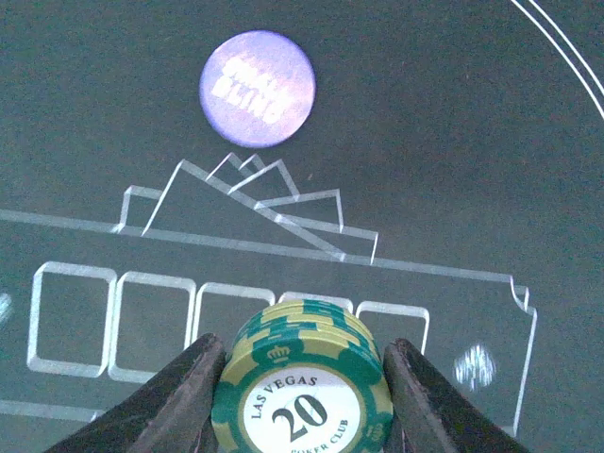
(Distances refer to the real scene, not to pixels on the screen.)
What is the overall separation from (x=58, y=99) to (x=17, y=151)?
28 mm

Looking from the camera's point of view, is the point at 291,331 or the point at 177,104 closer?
the point at 291,331

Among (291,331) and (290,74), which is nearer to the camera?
(291,331)

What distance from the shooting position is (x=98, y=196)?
0.519 feet

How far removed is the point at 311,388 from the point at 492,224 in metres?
0.125

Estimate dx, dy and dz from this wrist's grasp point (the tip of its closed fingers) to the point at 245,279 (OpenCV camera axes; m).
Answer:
(-0.026, -0.010, 0.068)

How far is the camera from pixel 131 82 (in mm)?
155

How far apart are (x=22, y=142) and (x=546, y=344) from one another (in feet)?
0.823

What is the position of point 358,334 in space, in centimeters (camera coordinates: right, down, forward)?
(1.3, 2.5, 8.4)

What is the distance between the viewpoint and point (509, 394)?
17.1 centimetres

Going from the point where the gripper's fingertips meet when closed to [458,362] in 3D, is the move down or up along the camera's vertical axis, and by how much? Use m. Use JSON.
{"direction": "down", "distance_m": 0.029}

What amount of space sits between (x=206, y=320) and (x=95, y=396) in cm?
6.1

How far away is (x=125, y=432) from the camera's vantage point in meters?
0.054

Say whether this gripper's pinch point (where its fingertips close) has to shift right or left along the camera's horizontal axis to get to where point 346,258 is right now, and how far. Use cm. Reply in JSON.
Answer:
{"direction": "right", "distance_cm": 1.9}

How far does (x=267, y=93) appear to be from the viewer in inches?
6.10

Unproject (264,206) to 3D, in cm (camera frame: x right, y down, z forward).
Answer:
(-1.6, -0.9, 16.1)

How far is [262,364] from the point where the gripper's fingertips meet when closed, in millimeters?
21

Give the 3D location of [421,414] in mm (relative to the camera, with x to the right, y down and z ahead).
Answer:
(21, 33, 65)

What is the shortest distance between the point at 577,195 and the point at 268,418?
0.167 m

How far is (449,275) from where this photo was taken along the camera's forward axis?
16.6 cm

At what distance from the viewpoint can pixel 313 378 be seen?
7.8 centimetres

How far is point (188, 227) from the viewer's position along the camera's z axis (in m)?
0.161

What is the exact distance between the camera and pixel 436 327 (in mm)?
168

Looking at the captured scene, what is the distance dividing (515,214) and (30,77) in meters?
0.218

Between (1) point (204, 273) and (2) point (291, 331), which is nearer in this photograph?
(2) point (291, 331)
